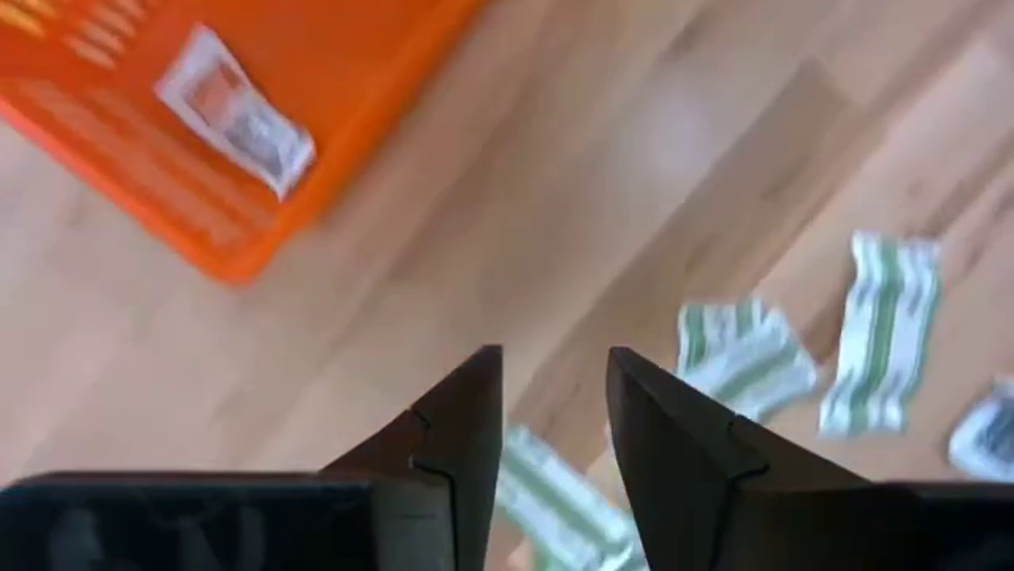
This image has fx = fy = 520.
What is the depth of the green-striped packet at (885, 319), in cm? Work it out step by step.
True size ≈ 7.7 cm
Edge pixels: (865, 429), (901, 241)
Size in the image = √((901 − 865)² + (429 − 241)²) = 191 px
Distance = focal length × true size ÷ size in the image = 520 × 7.7 ÷ 191 = 21.0 cm
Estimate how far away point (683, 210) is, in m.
0.20
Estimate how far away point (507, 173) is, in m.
0.20
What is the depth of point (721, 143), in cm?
19.7
